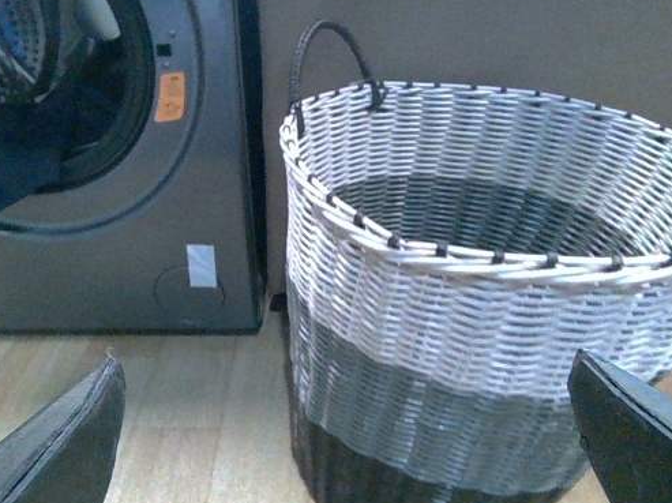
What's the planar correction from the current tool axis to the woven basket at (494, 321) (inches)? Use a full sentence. It's 4.7 in right and 5.5 in down in the gripper's frame.
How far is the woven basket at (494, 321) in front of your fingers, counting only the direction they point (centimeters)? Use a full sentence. The forward offset of the woven basket at (494, 321) from the gripper's fingertips along the gripper's pointing direction is 19.5 cm.
